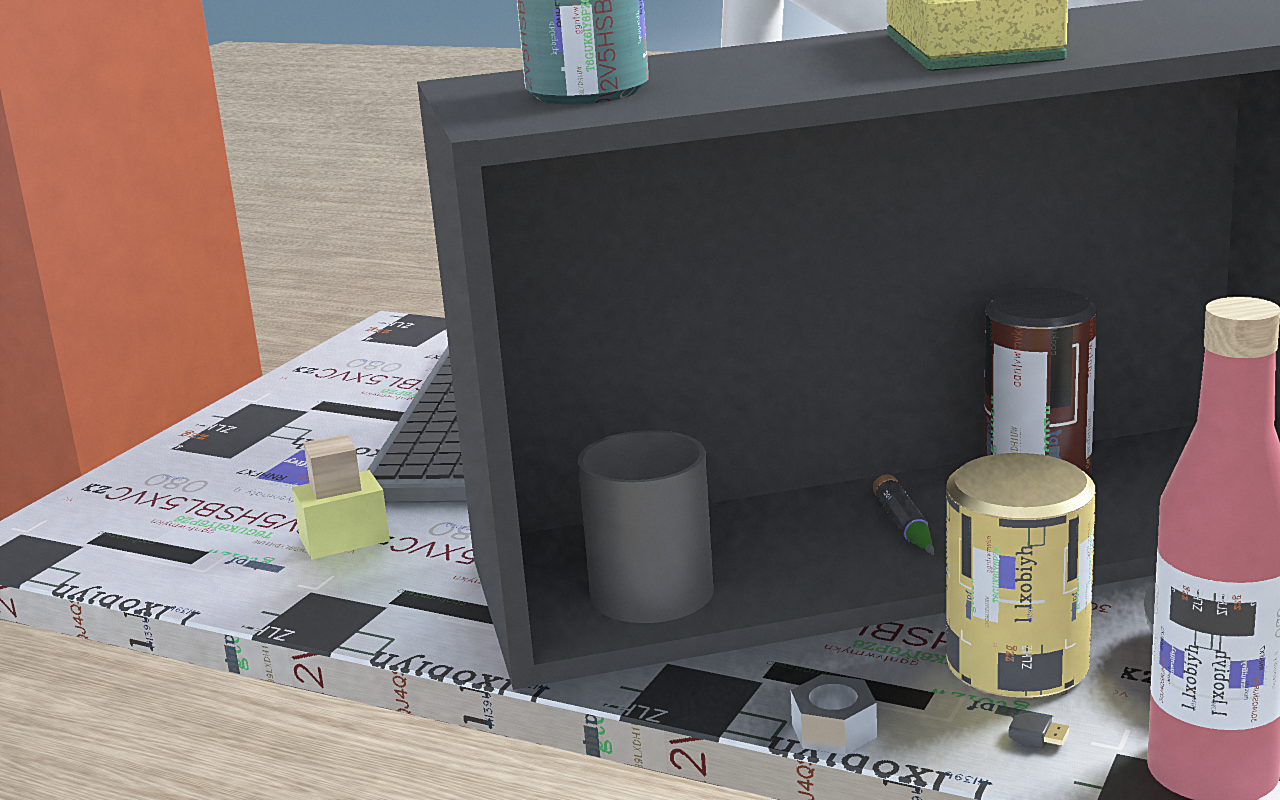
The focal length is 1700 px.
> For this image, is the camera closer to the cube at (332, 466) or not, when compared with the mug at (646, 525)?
No.
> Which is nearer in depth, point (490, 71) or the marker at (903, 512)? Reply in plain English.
That's the marker at (903, 512).
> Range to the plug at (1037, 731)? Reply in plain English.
Maybe 834 mm.
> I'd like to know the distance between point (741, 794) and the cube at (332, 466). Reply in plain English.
Roughly 926 mm in a straight line.
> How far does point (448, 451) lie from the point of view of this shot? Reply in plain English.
It's 1189 mm away.
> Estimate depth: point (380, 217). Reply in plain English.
4194 mm or so.
